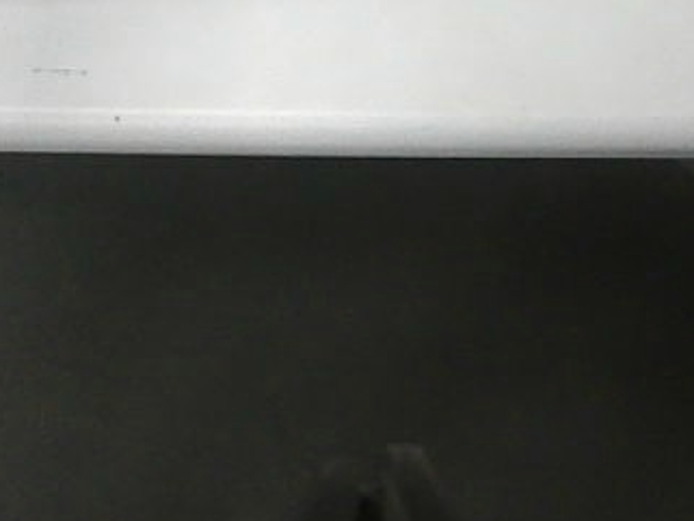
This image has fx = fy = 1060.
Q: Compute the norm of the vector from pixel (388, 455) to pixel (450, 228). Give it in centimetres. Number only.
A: 25.4
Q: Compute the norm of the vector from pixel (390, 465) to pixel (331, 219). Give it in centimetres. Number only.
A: 106.9
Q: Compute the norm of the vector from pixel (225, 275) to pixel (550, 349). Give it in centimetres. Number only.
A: 35.9
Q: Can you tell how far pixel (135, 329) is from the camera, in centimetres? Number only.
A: 116.9
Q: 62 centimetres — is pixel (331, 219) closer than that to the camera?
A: no
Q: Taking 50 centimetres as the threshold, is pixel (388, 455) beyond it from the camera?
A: yes
